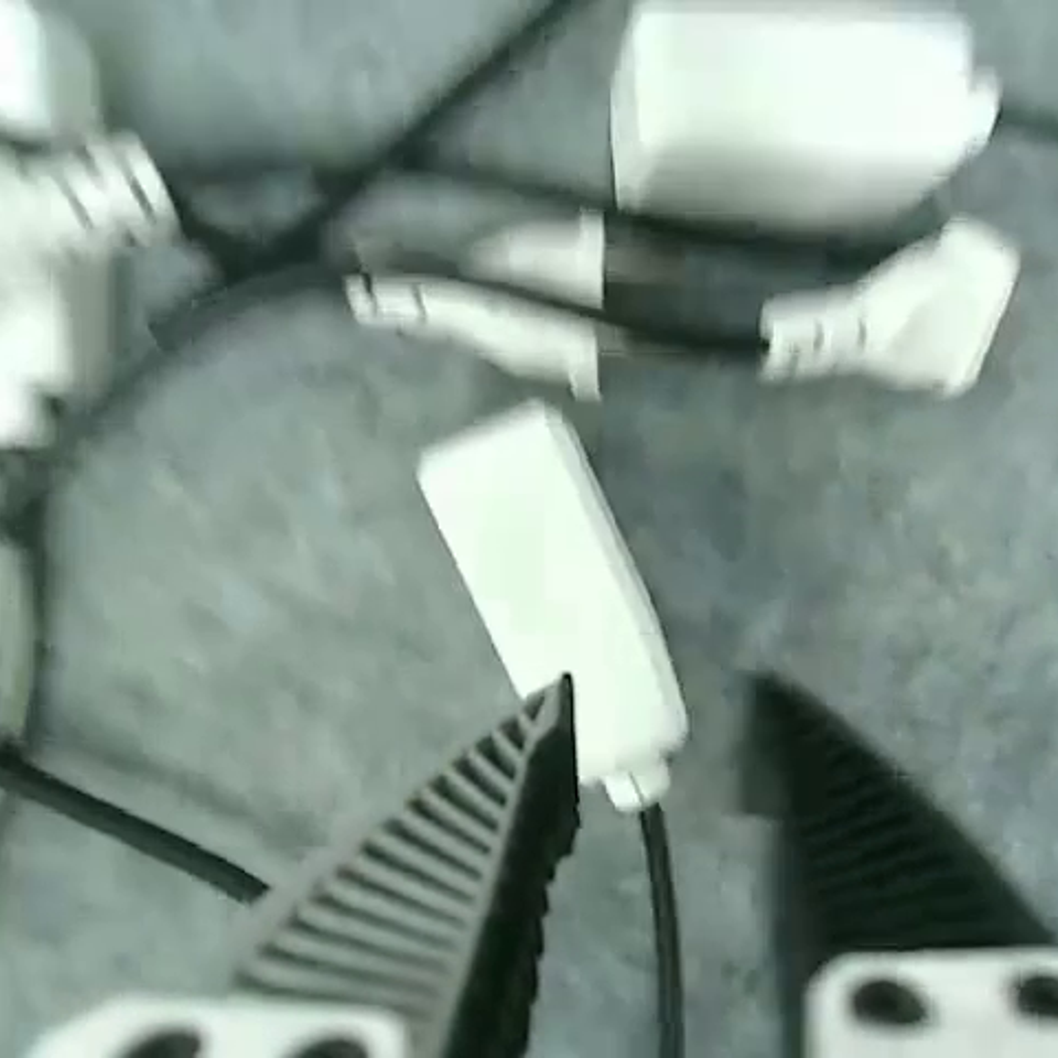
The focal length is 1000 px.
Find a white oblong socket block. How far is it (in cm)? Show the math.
Location: (556, 580)
Edges: (493, 646), (641, 576)
Apparent size = sqrt((641 - 493)^2 + (646 - 576)^2) = 164 px
Real size: about 2.2 cm
Depth = focal length * real size / apparent size = 1000 * 2.2 / 164 = 13.4 cm
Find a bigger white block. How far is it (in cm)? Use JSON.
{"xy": [787, 113], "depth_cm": 13.0}
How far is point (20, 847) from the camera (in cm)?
14.3
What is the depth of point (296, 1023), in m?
0.070
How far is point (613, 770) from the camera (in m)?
0.138
